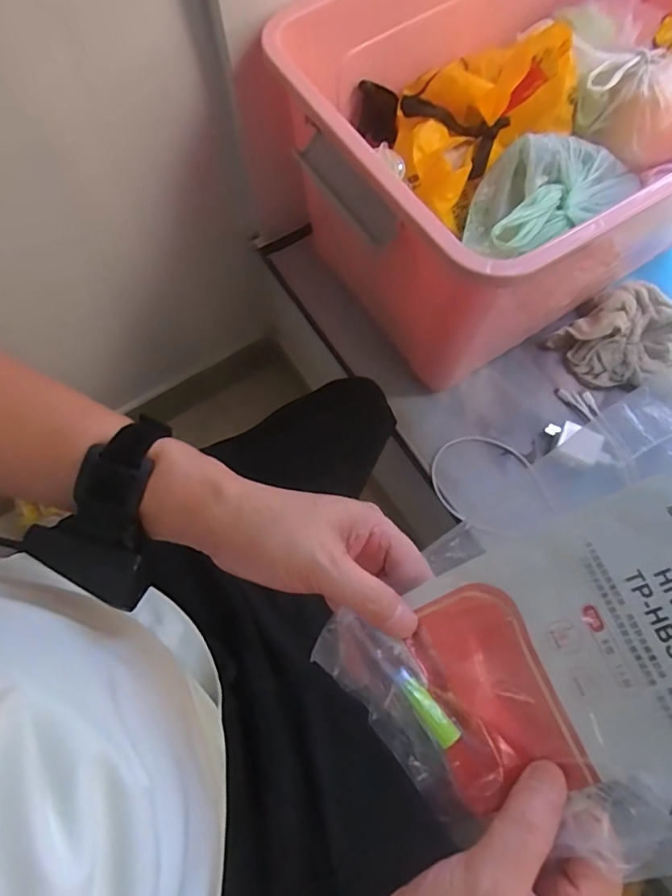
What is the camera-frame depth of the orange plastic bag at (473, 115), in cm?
61.1
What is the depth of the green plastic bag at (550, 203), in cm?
59.8
